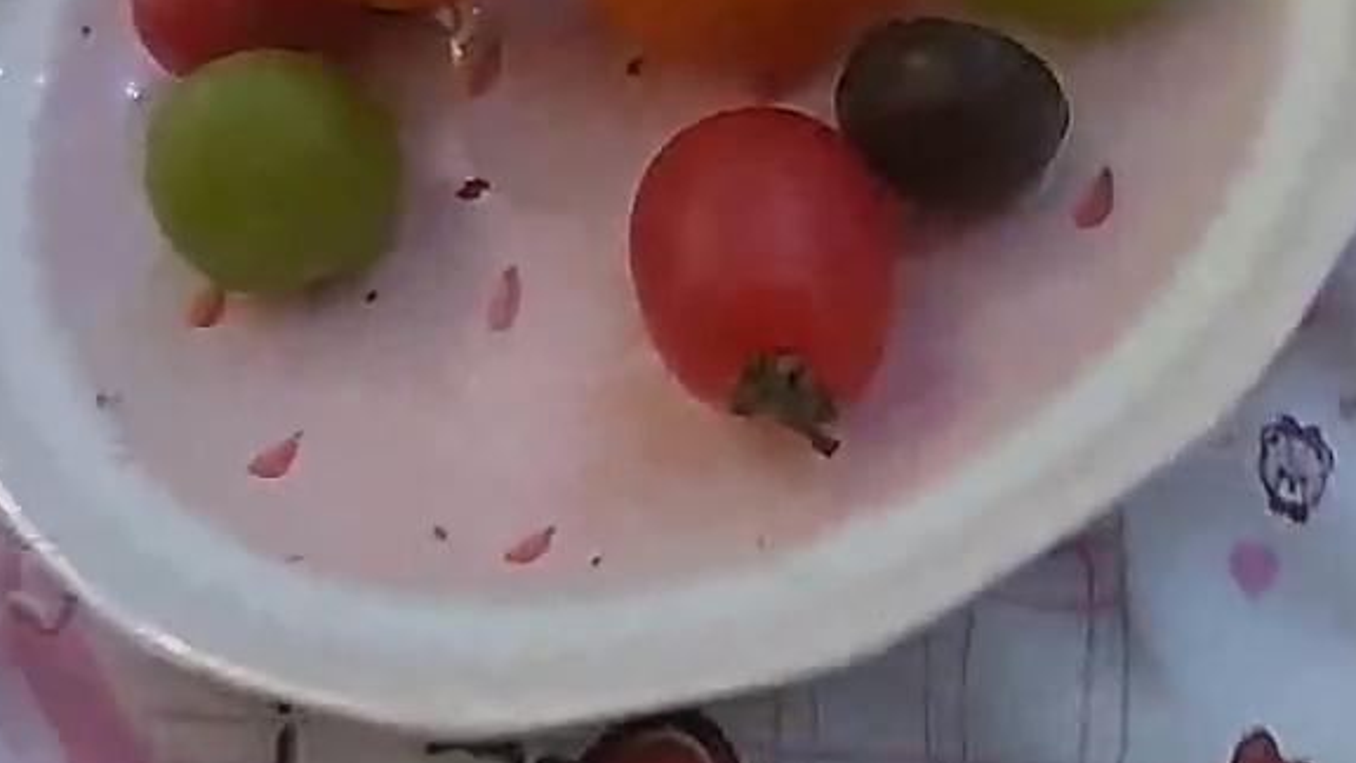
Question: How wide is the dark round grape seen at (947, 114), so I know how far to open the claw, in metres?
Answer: 0.025

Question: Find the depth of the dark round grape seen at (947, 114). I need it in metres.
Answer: 0.149

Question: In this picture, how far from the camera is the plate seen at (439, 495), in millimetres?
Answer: 164

